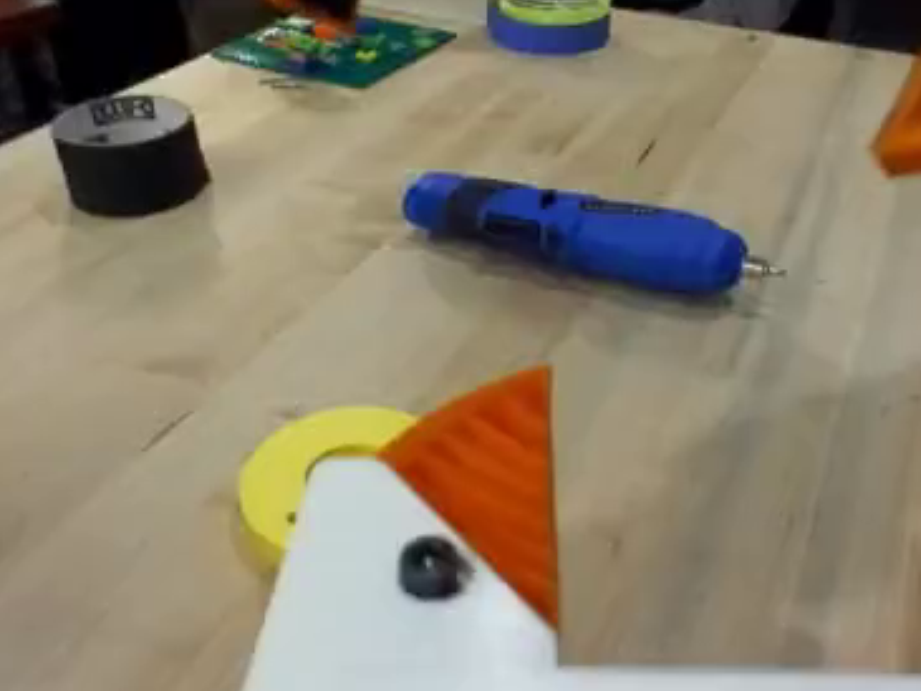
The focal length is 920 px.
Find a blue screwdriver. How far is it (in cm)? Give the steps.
Position in the image: (649, 248)
Opposite edges: (405, 204), (783, 270)
Size in pixels = sqrt((783 - 405)^2 + (270 - 204)^2) = 384 px
Physical size ≈ 23.3 cm
Distance = focal length * physical size / size in pixels = 920 * 23.3 / 384 = 55.8 cm
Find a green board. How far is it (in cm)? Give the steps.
Position in the image: (346, 61)
Opposite edges: (218, 48), (427, 54)
Size in pixels = sqrt((427 - 218)^2 + (54 - 48)^2) = 209 px
Physical size ≈ 19.3 cm
Distance = focal length * physical size / size in pixels = 920 * 19.3 / 209 = 85.0 cm
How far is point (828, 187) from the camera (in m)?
0.654
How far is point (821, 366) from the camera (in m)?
0.482
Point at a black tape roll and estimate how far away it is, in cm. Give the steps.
Position in the image: (122, 137)
Opposite edges: (65, 172), (196, 137)
Size in pixels = sqrt((196 - 65)^2 + (172 - 137)^2) = 136 px
Physical size ≈ 8.2 cm
Distance = focal length * physical size / size in pixels = 920 * 8.2 / 136 = 55.5 cm
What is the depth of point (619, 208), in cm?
52.9
